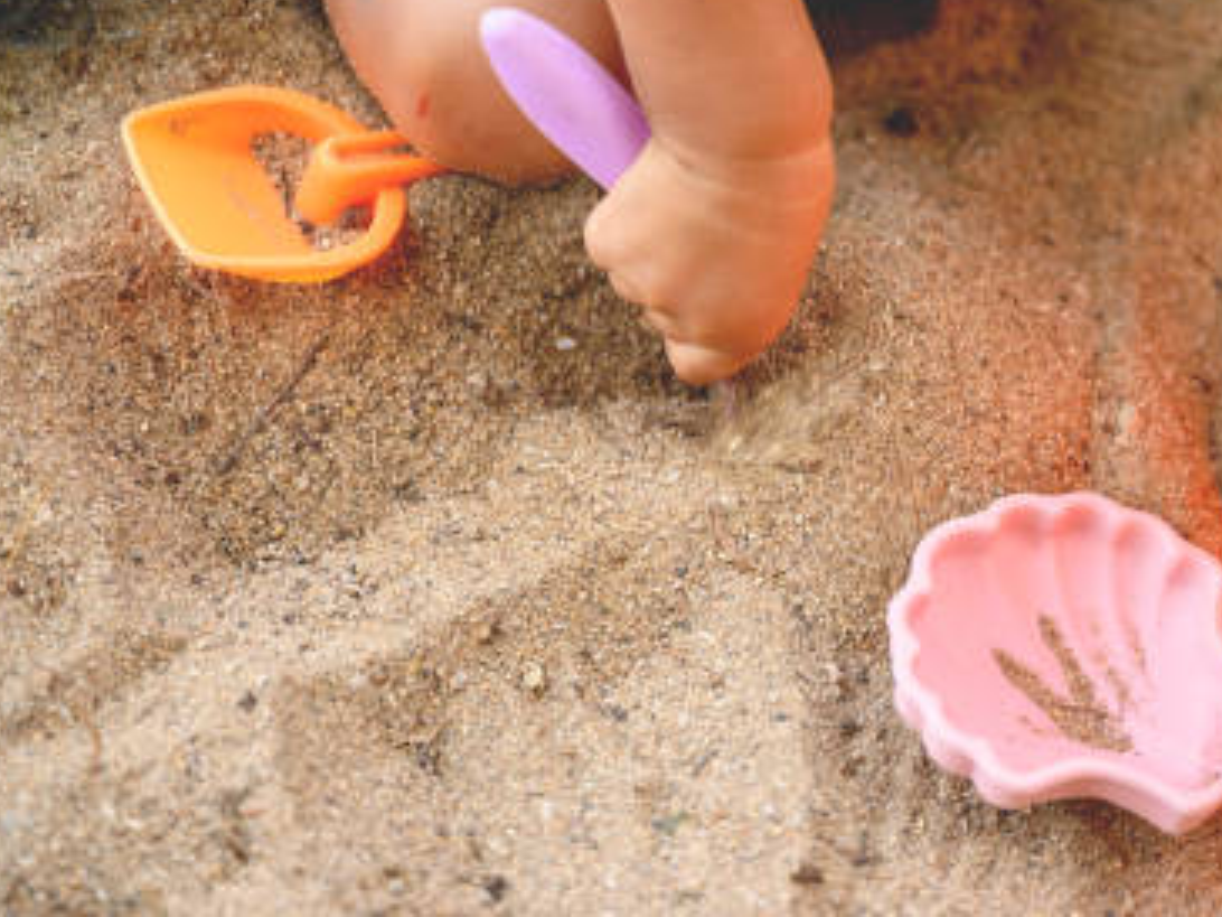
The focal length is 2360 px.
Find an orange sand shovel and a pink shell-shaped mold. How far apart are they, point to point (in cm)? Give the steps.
Orange sand shovel: pixel (350, 162), depth ~ 64.4 cm
Pink shell-shaped mold: pixel (1079, 660), depth ~ 59.7 cm
Difference across the image ~ 23.4 cm
Depth difference = 64.4 - 59.7 = 4.7 cm
Distance = sqrt(difference across the image**2 + depth difference**2) = sqrt(23.4**2 + 4.7**2) = 23.9 cm
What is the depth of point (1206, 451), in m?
0.655
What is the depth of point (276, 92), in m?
0.662
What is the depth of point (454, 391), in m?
0.629
